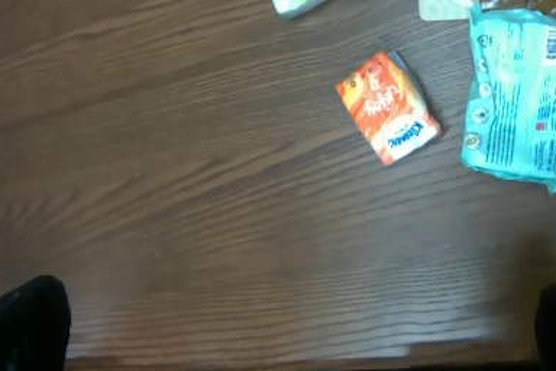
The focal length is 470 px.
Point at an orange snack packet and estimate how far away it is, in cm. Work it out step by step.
Pixel: (380, 92)
Edges: (364, 66), (412, 150)
Apparent size = √((412 − 364)² + (150 − 66)²) = 97 px
Actual size ≈ 7.2 cm
Distance from the camera = focal length × actual size / apparent size = 470 × 7.2 / 97 = 34.9 cm
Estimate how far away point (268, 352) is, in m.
0.431
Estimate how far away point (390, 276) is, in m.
0.386
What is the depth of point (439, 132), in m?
0.361
